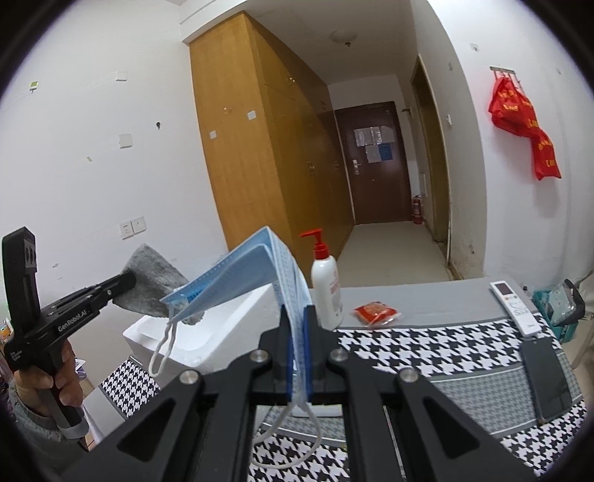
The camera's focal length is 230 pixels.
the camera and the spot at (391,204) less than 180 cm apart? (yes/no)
no
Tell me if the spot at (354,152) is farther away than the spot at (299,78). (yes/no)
yes
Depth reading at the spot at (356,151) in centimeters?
344
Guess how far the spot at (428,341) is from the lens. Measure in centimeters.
33
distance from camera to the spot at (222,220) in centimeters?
174
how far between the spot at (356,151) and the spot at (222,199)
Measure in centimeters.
269
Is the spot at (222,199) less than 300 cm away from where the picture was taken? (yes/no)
yes
